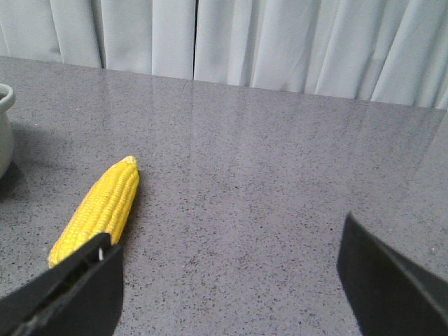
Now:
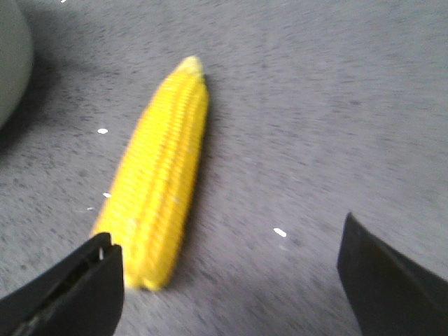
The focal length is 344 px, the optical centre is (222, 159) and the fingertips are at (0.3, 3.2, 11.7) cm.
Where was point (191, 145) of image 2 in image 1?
[126, 200]
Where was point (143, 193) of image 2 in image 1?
[91, 220]
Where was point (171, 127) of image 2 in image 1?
[113, 188]
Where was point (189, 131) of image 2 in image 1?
[125, 192]
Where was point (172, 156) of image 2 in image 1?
[113, 203]
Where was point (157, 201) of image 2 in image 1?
[100, 225]
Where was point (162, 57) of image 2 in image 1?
[108, 159]
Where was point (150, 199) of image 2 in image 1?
[96, 224]
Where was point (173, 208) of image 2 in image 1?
[111, 232]
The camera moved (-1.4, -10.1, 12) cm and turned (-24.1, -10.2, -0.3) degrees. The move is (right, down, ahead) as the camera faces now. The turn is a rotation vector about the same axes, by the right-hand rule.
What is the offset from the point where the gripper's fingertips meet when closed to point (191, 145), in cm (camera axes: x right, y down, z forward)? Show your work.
Match in image 1: (126, 200)
Lens distortion: small
Without the rotation = (126, 200) rotated by (24.1, 10.2, 0.3) degrees = (188, 52)
Parallax in y = 52 − 145 = -93 px
Pixels from centre = 52 − 159 = -107 px
Depth = (focal length × move down − pixels from centre × move ahead) ÷ parallax = (344 × (-10.1) − (-107) × 12) ÷ (-93) = (-3474.4 − (-1284)) ÷ (-93) = -2190.4 ÷ (-93) = 23.6 cm
Right of the camera = (x − centre x) × depth ÷ focal length = (191 − 222) × 23.6 ÷ 344 = -2.1 cm
Down from the camera = (y − centre y) × depth ÷ focal length = (145 − 159) × 23.6 ÷ 344 = -1.0 cm
From the fingertips = (right, down, depth) − fingertips = (-2.1, -1.0, 23.6) − (0.3, 3.2, 11.7) = (-2.4, -4.2, 11.9) cm
Between the fingers? no
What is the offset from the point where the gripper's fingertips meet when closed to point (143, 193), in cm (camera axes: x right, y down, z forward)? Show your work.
Match in image 1: (91, 220)
Lens distortion: small
Without the rotation = (91, 220) rotated by (24.1, 10.2, 0.3) degrees = (157, 73)
Parallax in y = 73 − 193 = -120 px
Pixels from centre = 73 − 159 = -86 px
Depth = (focal length × move down − pixels from centre × move ahead) ÷ parallax = (344 × (-10.1) − (-86) × 12) ÷ (-120) = (-3474.4 − (-1032)) ÷ (-120) = -2442.4 ÷ (-120) = 20.4 cm
Right of the camera = (x − centre x) × depth ÷ focal length = (143 − 222) × 20.4 ÷ 344 = -4.7 cm
Down from the camera = (y − centre y) × depth ÷ focal length = (193 − 159) × 20.4 ÷ 344 = 2.0 cm
From the fingertips = (right, down, depth) − fingertips = (-4.7, 2.0, 20.4) − (0.3, 3.2, 11.7) = (-5.0, -1.2, 8.7) cm
Between the fingers? no
